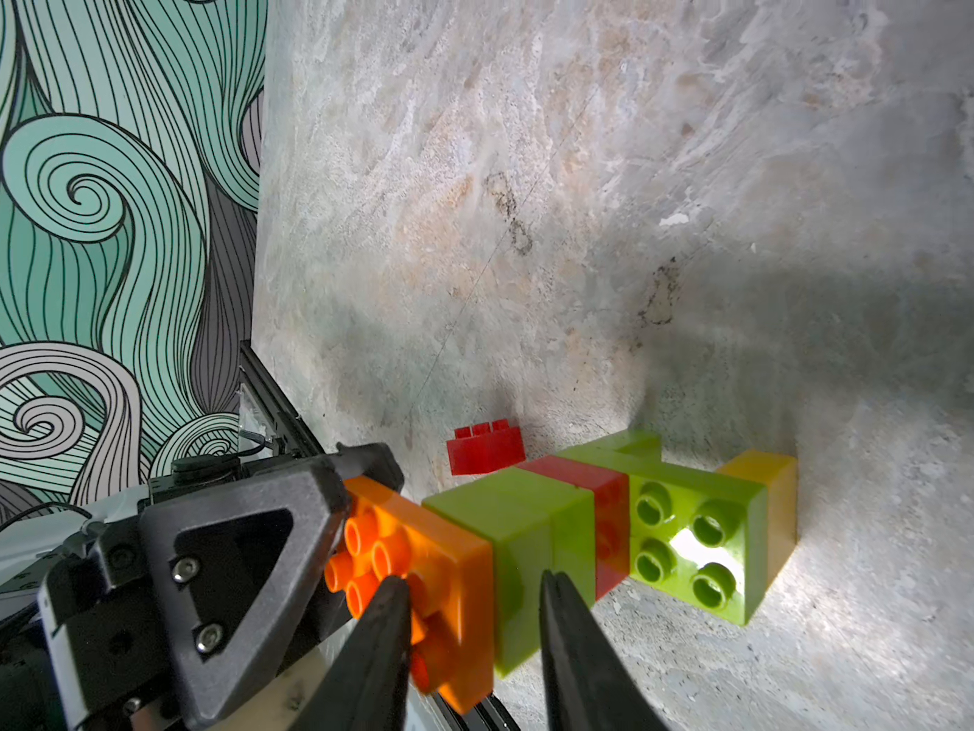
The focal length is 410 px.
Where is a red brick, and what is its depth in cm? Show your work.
Position in the image: (484, 450)
Edges: (448, 456), (522, 440)
Apparent size = sqrt((522 - 448)**2 + (456 - 440)**2) = 76 px
Actual size ~ 4.2 cm
Distance = focal length * actual size / apparent size = 410 * 4.2 / 76 = 22.7 cm
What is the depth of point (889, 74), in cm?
12.0
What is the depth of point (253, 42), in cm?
56.2
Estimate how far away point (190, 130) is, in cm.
55.4
